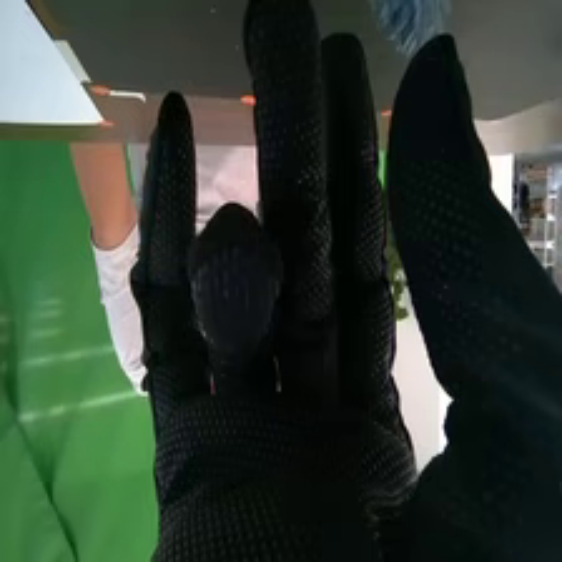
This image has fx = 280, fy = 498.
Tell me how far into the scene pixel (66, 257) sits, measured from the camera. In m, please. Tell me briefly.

Close to 0.893 m.

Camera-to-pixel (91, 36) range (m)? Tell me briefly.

Looks like 0.138 m.

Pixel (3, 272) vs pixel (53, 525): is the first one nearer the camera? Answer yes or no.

yes

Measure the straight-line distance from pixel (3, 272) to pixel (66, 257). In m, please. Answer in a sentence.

The distance is about 0.145 m.

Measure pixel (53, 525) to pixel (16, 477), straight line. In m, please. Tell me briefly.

Just about 0.177 m.

